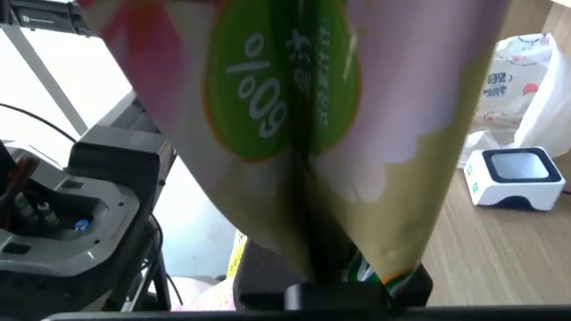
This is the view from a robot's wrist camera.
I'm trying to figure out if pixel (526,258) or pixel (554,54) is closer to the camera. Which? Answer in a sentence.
Between pixel (554,54) and pixel (526,258), the nearer to the camera turns out to be pixel (526,258).
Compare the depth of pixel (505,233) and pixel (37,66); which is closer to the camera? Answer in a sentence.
Depth-wise, of pixel (505,233) and pixel (37,66), the nearer is pixel (505,233).
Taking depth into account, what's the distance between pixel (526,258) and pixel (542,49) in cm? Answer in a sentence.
The Euclidean distance from pixel (526,258) to pixel (542,49) measures 38.2 centimeters.
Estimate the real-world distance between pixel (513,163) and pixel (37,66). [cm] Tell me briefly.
Straight-line distance, pixel (513,163) to pixel (37,66): 204.5 centimeters.
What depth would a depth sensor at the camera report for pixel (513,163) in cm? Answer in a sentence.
The distance between the lens and pixel (513,163) is 48.9 centimeters.
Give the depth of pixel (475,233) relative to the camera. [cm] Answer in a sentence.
The range from the camera to pixel (475,233) is 46.0 centimeters.
